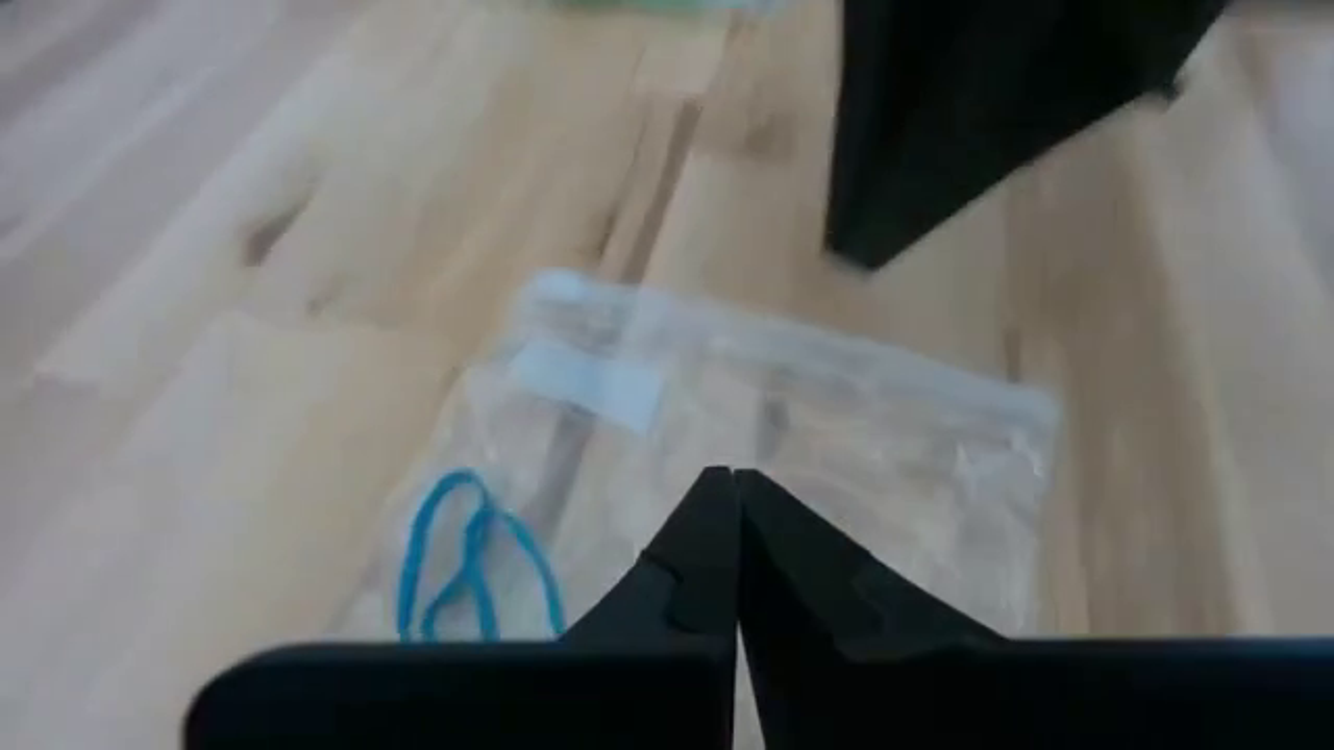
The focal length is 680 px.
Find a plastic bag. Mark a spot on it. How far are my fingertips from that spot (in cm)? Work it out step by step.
Where the fingertips would meet: at (735, 499), depth: about 11.0 cm
Plastic bag: at (640, 386), depth: about 20.2 cm
Ahead = object depth - fingertip depth = 20.2 - 11.0 = 9.2 cm
Right of the fingertips: about -2.0 cm
Down from the fingertips: about -1.8 cm
Straight-line distance = sqrt(ahead^2 + right^2 + down^2) = sqrt(9.2^2 + (-2.0)^2 + (-1.8)^2) = 9.6 cm
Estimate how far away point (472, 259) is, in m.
0.23
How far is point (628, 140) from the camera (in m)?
0.26
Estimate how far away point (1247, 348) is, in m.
0.21
